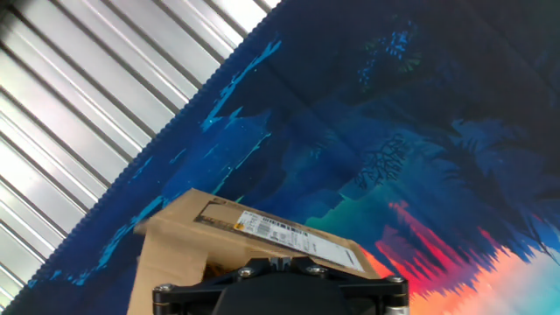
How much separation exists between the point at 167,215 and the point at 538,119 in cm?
44.2

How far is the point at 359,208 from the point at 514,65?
25.3cm

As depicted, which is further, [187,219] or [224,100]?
[224,100]

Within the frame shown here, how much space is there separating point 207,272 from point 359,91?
0.274 m

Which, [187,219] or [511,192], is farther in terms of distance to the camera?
[511,192]

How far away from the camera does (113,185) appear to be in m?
0.469

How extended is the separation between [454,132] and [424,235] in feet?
0.427

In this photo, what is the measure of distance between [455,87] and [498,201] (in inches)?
5.89

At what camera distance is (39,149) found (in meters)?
0.465

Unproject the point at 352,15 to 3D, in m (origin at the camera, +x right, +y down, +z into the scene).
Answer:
(0.081, -0.174, 0.466)

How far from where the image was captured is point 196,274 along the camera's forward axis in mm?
320

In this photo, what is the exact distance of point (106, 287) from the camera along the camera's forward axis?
0.477 metres

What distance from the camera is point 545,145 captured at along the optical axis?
18.96 inches

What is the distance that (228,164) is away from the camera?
47.2 cm

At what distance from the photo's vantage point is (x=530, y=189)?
485mm

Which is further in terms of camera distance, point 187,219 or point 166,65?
point 166,65

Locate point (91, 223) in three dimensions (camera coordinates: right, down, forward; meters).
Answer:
(-0.228, 0.072, 0.471)

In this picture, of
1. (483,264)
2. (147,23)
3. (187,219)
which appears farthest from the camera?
(483,264)

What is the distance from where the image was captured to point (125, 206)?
0.471 metres

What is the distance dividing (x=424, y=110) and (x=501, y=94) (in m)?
0.095

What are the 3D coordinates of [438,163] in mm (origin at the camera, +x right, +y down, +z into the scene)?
(188, 0, 479)

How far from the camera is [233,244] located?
0.310 m

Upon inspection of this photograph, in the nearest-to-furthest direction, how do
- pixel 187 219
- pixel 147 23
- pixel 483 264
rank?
pixel 187 219, pixel 147 23, pixel 483 264
